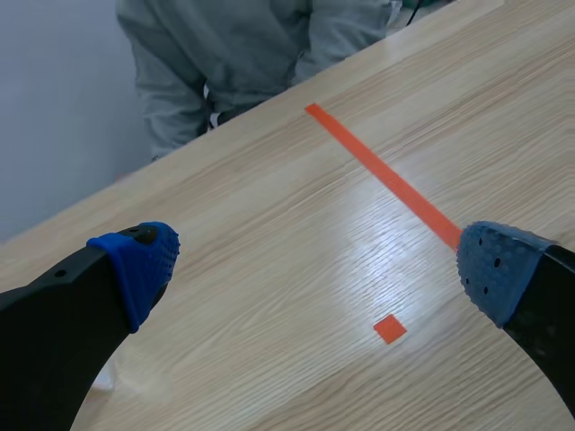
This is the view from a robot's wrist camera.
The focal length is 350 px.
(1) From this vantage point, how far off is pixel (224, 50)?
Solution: Approximately 63.4 cm.
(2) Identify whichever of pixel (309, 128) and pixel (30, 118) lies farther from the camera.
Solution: Pixel (30, 118).
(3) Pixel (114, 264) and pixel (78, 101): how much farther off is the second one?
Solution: Approximately 71.4 cm.
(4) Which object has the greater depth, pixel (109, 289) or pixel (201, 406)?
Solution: Pixel (201, 406).
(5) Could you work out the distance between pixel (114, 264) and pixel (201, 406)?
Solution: Approximately 26.4 cm.
